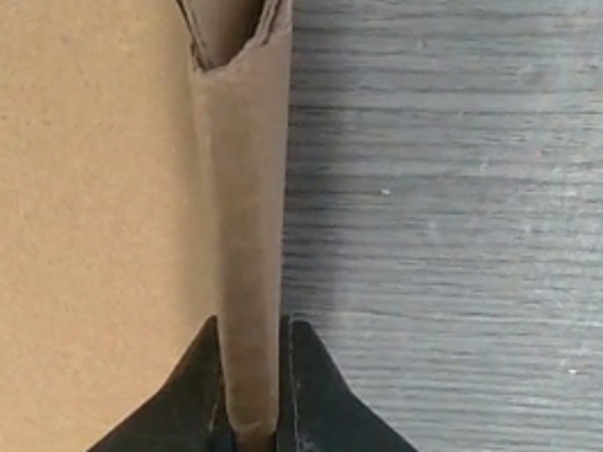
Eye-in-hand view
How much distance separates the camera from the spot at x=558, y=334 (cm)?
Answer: 19.0 centimetres.
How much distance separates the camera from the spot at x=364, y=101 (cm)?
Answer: 17.7 centimetres.
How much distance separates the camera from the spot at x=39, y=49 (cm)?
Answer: 15.3 centimetres.
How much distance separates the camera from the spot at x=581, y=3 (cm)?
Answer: 16.8 centimetres.
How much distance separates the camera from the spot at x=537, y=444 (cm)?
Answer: 19.9 centimetres.
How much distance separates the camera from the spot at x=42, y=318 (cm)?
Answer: 17.5 centimetres.
